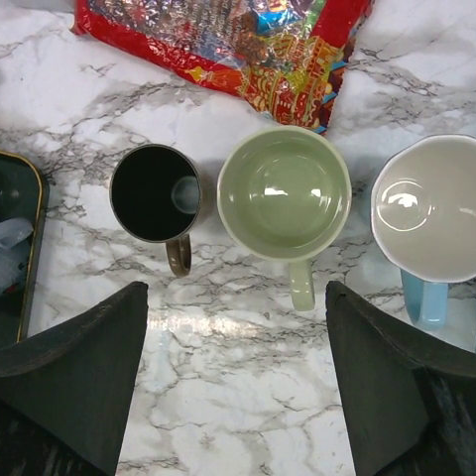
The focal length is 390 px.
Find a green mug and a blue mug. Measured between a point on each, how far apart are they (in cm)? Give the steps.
Green mug: pixel (285, 193), depth ≈ 33.2 cm
Blue mug: pixel (443, 213), depth ≈ 29.3 cm
Difference across the image ≈ 11.9 cm
Depth difference = 33.2 - 29.3 = 3.9 cm
Straight-line distance = √(difference across the image² + depth difference²) = √(11.9² + 3.9²) = 12.5 cm
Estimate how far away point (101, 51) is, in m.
0.35
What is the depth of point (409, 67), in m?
0.31
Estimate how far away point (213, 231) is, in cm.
35.1
